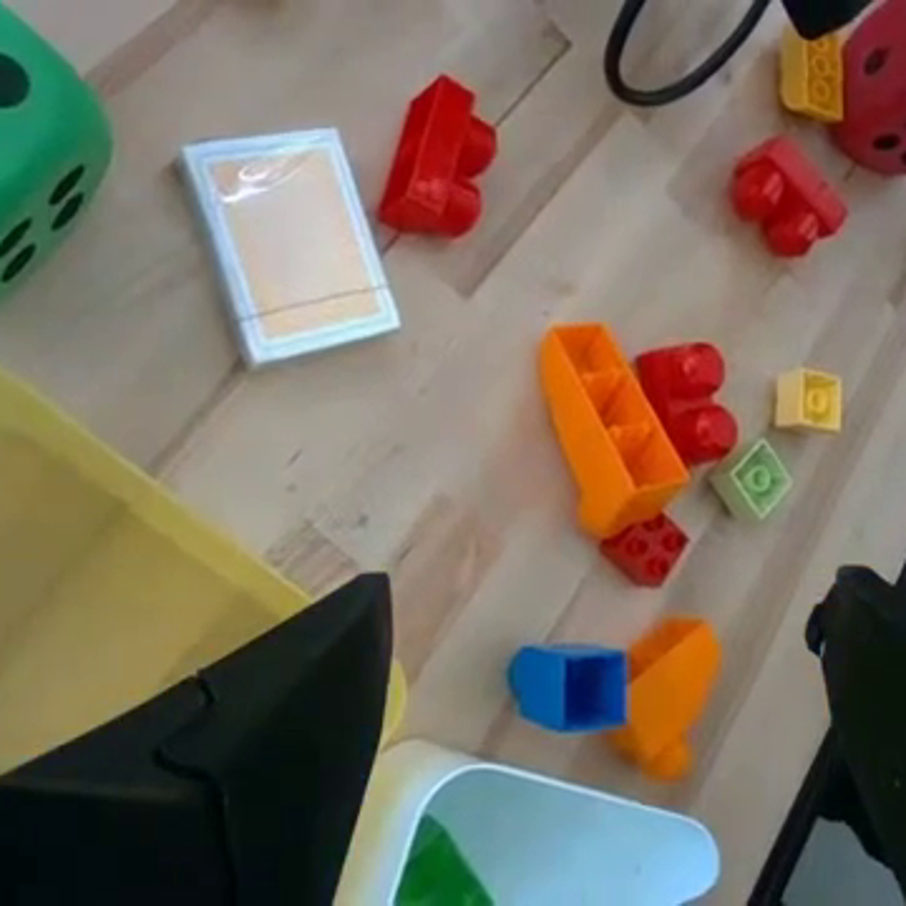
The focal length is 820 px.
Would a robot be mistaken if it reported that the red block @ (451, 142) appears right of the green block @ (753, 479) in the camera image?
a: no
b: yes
b
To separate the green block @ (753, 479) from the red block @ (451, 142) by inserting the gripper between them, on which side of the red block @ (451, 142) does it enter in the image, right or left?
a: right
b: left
a
